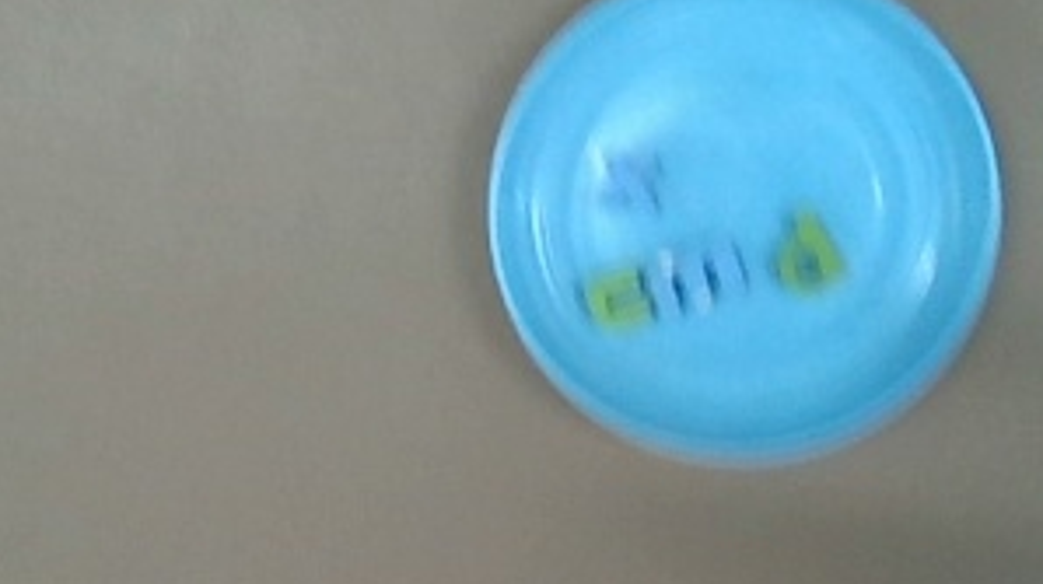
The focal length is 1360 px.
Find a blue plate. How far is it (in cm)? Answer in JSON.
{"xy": [747, 169], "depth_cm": 56.0}
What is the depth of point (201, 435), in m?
0.61
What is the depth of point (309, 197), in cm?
59.3
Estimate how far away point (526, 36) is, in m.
0.57
